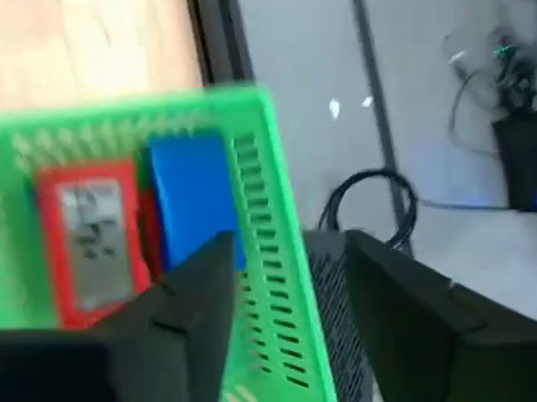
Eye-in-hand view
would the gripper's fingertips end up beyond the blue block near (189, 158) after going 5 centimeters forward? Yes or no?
No
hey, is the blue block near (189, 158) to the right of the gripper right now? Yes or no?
No
